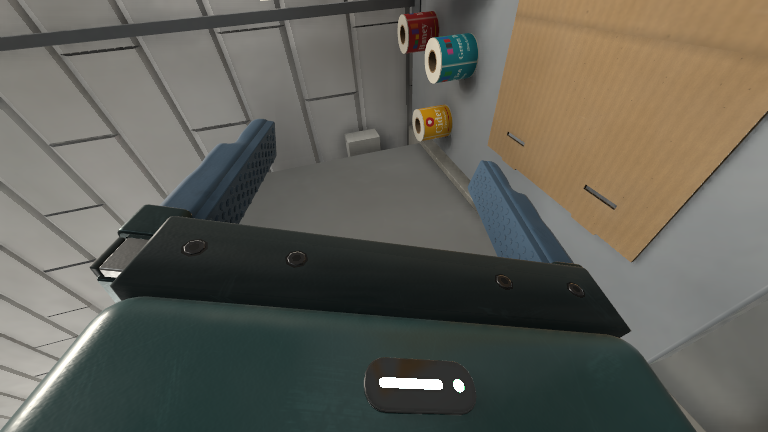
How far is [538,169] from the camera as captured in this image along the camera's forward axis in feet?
0.993

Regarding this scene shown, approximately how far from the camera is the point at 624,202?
0.725 ft

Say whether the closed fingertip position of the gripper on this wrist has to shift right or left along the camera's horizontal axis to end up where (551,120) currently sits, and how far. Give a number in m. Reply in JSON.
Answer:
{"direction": "right", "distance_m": 0.171}

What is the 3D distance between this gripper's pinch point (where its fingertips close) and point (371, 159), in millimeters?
474

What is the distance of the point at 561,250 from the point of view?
10.3 cm

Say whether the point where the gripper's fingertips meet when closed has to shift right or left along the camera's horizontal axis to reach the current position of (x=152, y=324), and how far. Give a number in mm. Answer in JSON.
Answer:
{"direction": "left", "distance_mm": 35}

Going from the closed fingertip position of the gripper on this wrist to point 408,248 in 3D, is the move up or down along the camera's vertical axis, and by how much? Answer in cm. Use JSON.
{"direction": "down", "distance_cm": 4.1}

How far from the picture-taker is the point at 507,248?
117mm

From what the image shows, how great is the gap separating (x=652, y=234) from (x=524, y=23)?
0.757 ft

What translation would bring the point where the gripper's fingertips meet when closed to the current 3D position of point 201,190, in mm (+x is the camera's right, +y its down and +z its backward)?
(-57, 24, 63)

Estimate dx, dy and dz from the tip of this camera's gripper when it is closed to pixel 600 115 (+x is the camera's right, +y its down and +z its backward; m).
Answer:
(0.182, -0.051, -0.074)

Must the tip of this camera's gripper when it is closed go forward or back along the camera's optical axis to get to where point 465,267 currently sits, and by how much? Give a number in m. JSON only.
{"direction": "back", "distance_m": 0.081}

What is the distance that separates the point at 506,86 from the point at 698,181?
0.206 m

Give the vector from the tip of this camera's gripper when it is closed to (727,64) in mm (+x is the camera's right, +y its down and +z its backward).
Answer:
(194, -52, -1)

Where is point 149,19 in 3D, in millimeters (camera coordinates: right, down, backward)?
(-394, -330, -452)

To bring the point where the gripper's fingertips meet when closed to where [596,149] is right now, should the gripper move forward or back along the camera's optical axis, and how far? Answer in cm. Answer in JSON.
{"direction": "forward", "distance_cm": 8.4}

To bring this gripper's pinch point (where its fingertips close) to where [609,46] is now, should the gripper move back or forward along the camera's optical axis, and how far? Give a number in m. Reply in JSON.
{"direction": "forward", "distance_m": 0.056}

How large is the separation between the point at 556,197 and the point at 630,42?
5.57 inches

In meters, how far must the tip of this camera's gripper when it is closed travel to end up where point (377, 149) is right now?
0.539

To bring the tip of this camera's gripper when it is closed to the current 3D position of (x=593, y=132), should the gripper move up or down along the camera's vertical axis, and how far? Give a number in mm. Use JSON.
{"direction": "up", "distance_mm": 40}
